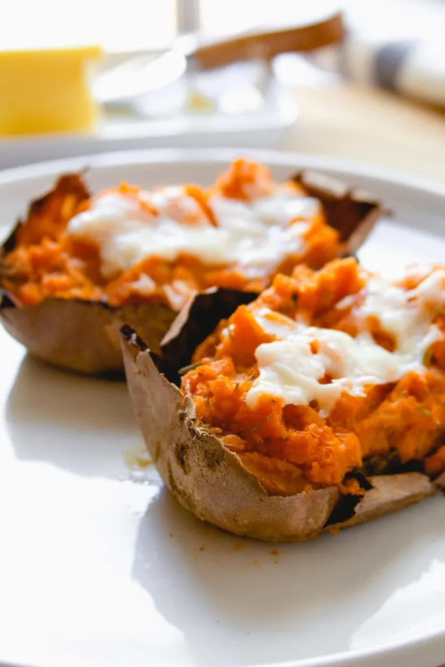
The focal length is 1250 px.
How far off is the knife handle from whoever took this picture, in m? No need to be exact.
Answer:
~0.71 meters
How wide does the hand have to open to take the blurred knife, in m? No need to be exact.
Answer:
~0.02 meters
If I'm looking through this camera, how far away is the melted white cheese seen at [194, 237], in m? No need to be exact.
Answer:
~0.48 meters
